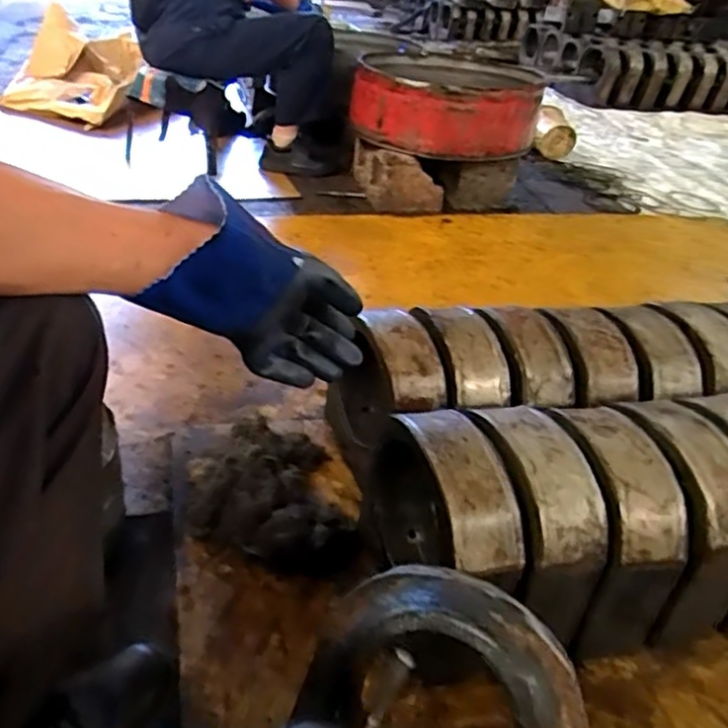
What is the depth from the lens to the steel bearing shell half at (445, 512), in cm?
75.9
